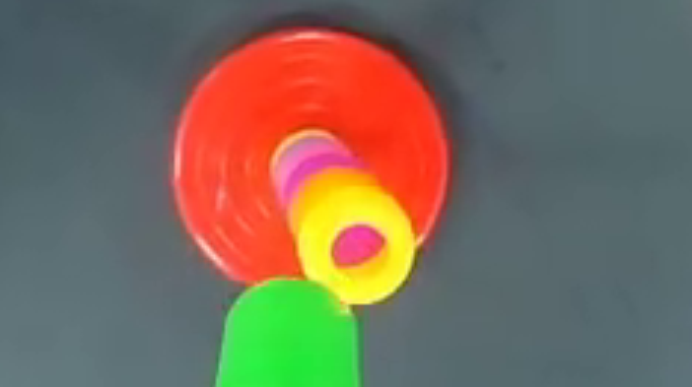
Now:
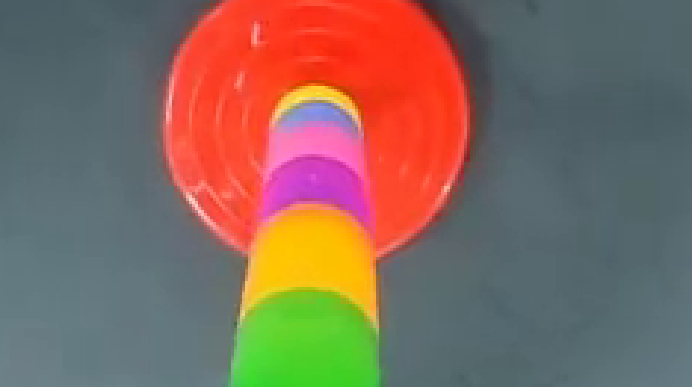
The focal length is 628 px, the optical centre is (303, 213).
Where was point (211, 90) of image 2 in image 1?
[214, 141]
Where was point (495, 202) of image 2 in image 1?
[470, 246]
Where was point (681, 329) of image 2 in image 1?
[650, 366]
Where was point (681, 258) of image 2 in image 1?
[646, 297]
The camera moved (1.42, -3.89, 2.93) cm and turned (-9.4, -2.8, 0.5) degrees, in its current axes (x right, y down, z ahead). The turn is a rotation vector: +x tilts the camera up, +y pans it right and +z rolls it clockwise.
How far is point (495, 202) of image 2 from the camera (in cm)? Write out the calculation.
Match in image 1: (470, 246)
Lens distortion: small
With the camera's turn undone = (470, 246) rotated by (9.4, 2.8, -0.5) degrees = (504, 141)
Disparity in y = 141 - 202 = -61 px
Pixels from centre = 141 - 213 = -72 px
Depth = (focal length * move down - pixels from centre * move ahead) / disparity = (628 * (-3.89) - (-72) * 2.93) / (-61) = (-2442.92 - (-210.96)) / (-61) = -2231.96 / (-61) = 36.6 cm
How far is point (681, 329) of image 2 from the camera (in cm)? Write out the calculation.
Match in image 1: (650, 366)
Lens distortion: too large to triangulate
Estimated depth ≈ 39.8 cm
